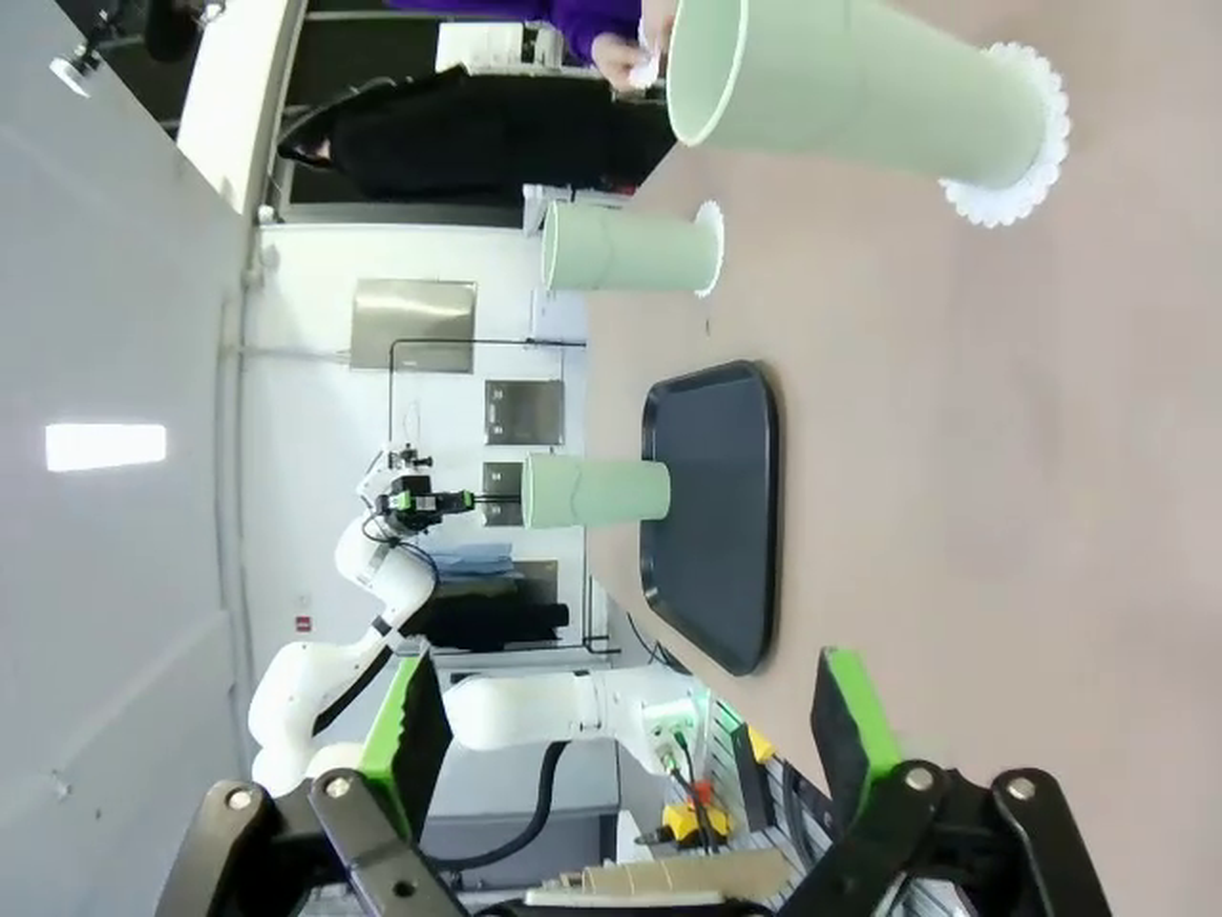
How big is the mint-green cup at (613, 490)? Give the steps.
Actual size ≈ 16.2 cm
Endpoints: (522, 490), (669, 490)
Size in the image = 669 - 522 = 147 px
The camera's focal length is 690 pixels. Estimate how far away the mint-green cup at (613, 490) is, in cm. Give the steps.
Distance = focal length × actual size / size in the image = 690 × 16.2 / 147 = 76.0 cm
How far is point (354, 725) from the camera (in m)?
4.13
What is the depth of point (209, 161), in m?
3.56
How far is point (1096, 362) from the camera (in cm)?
23.5
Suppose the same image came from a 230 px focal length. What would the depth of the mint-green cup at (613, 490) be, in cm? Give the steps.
Distance = focal length × actual size / size in the image = 230 × 16.2 / 147 = 25.3 cm
